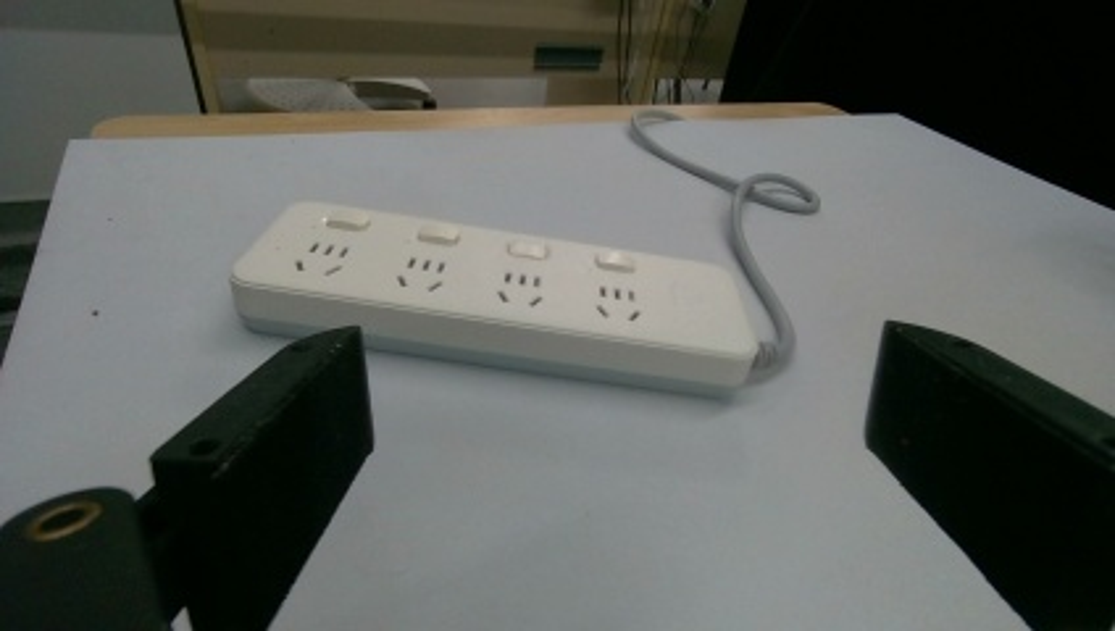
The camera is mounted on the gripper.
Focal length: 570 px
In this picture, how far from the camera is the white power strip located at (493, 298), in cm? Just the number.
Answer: 23.7
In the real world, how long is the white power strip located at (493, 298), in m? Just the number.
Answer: 0.217
